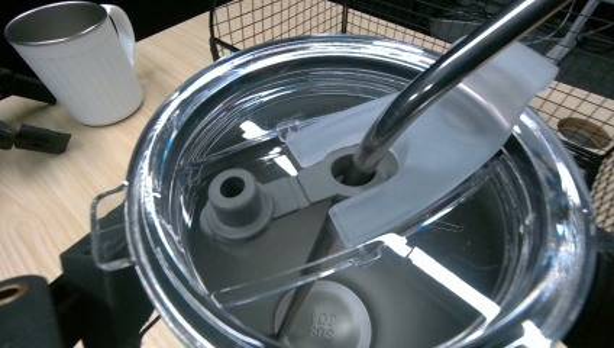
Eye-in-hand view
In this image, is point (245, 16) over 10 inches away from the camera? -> Yes
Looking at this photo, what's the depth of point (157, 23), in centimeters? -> Estimated at 106.0 centimeters.
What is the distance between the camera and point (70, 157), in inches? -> It's roughly 12.7 inches from the lens.
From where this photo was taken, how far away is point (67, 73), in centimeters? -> Point (67, 73) sits about 29.7 centimeters away.
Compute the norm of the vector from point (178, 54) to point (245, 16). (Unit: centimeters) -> Straight line: 13.9 centimeters.
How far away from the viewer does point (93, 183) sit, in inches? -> 11.9 inches, roughly.
